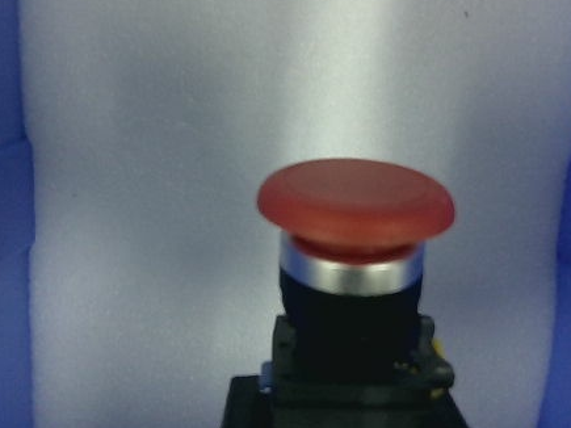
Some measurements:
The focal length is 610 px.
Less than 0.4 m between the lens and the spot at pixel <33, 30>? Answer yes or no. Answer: yes
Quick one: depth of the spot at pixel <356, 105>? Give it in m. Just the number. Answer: 0.189
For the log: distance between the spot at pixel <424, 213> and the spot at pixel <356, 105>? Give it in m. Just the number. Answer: 0.075
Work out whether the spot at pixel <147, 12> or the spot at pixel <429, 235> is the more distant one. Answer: spot at pixel <147, 12>
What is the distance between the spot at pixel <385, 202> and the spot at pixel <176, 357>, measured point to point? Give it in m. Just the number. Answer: 0.113
